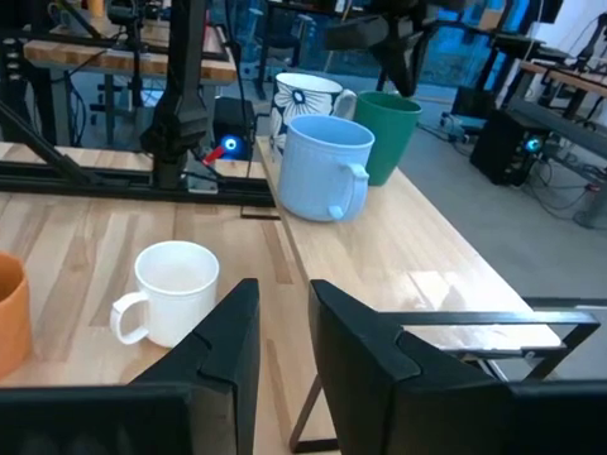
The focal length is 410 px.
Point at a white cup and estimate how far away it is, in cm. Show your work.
Pixel: (176, 267)
Edge pixels: (147, 337), (194, 244)
Size in pixels = √((194 − 147)² + (337 − 244)²) = 104 px
Real size ≈ 10.9 cm
Depth = focal length × real size ÷ size in pixels = 410 × 10.9 ÷ 104 = 43.0 cm
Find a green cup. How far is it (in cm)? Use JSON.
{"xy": [387, 113], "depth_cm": 49.1}
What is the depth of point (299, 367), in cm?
44.9
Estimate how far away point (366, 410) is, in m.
0.072
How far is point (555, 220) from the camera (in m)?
2.863
